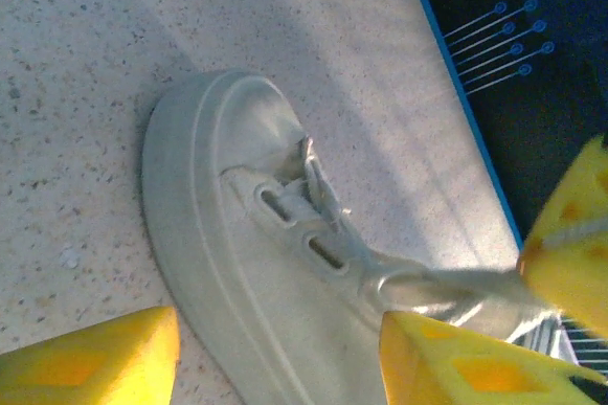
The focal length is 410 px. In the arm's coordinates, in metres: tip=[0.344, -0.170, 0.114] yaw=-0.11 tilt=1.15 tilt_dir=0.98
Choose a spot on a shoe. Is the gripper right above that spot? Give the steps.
Shoe: at (243, 247)
Going straight down, the gripper lands at: (90, 353)
Error right in the image ≈ 0.040 m
Error up in the image ≈ 0.043 m
Image right, in the arm's axes = (cos(yaw), sin(yaw)) = (cos(-0.11), sin(-0.11)) = (0.994, -0.110)
Image up, in the arm's axes = (-sin(yaw), cos(yaw)) = (0.110, 0.994)
Move = error right × image right + error up × image up = 0.040 × (0.994, -0.110) + 0.043 × (0.110, 0.994) = (0.044, 0.038) m
Goal = tip + move = (0.344, -0.170) + (0.044, 0.038) = (0.388, -0.132) m
Length of the move = √(0.044² + 0.038²) = 0.058 m
Lined up (within 0.02 m)? 0.058 ≥ 0.02, so no
